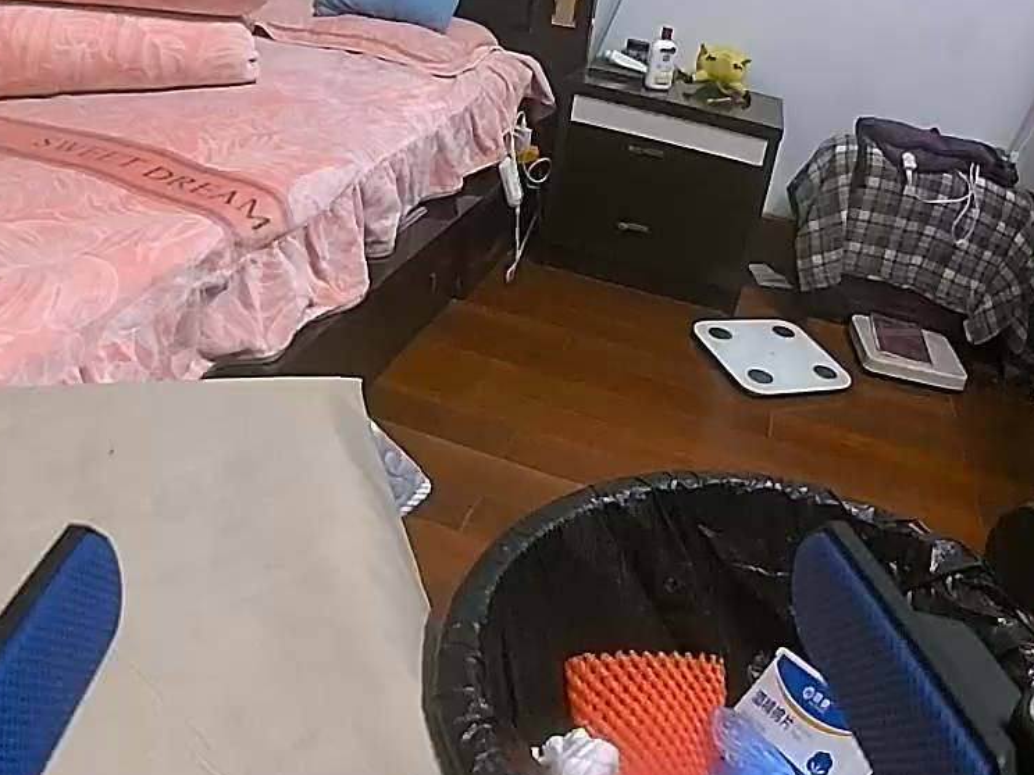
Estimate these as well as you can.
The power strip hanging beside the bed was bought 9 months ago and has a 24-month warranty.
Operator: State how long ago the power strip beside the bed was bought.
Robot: The power strip was bought 9 months ago.
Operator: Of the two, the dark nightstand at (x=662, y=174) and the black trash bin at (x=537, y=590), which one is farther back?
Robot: The dark nightstand.
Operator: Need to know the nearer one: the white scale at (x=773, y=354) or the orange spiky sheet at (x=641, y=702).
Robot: The orange spiky sheet.
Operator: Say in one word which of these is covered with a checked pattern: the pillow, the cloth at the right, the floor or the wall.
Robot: Cloth
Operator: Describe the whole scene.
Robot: A bedroom with a wooden floor has a bed covered in pink bedding next to a dark bedside cabinet. A bin lined with a black bag stands in the foreground beside a beige surface, with blue gripper fingers at the edges. Flat devices lie on the floor near a checked cloth.
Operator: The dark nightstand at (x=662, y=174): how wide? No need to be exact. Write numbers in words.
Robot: Four hundred seventy-eight millimetres.
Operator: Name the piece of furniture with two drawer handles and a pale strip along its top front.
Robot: A nightstand
